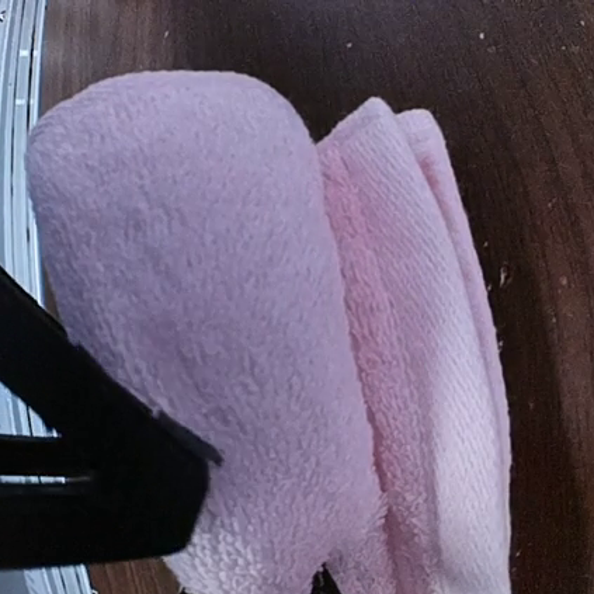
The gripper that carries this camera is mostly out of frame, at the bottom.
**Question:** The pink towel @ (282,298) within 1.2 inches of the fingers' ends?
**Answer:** Nope

